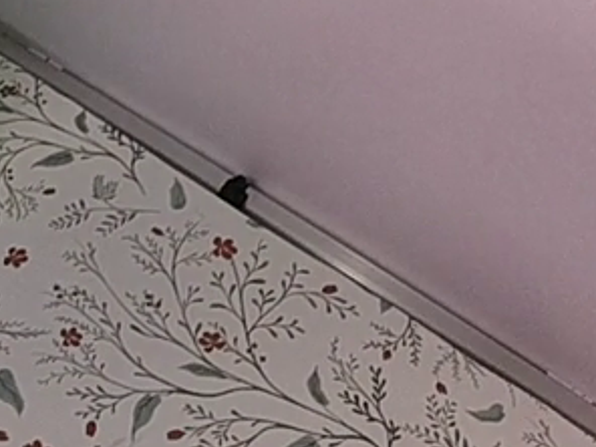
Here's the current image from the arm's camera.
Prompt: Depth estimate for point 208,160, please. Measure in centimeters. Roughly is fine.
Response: 55 centimeters

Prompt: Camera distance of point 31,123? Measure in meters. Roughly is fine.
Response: 0.52 meters

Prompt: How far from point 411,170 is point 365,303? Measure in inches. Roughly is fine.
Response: 4 inches

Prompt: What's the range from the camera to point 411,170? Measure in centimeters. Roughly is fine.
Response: 45 centimeters

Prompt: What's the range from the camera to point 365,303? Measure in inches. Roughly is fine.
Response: 19 inches

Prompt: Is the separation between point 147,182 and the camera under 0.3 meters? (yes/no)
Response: no

